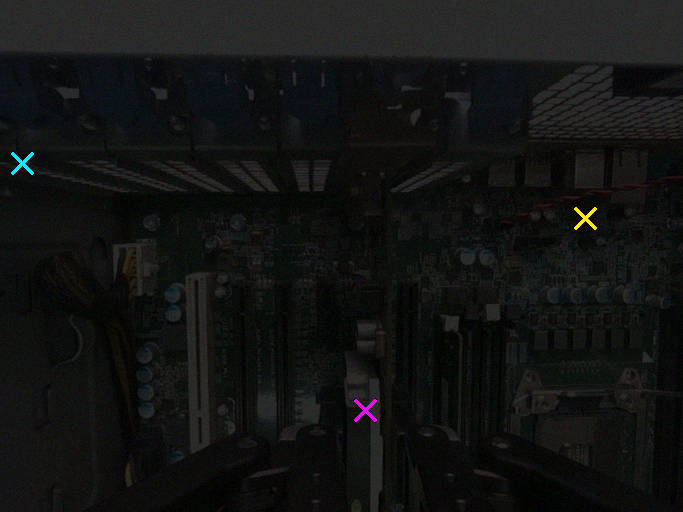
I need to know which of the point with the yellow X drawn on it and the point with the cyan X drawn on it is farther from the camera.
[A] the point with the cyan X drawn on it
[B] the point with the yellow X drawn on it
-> [B] the point with the yellow X drawn on it
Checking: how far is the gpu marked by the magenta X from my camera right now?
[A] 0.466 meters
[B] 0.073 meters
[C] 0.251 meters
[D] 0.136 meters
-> [D] 0.136 meters
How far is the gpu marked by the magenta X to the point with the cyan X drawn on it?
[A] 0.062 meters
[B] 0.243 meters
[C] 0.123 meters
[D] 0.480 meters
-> [C] 0.123 meters
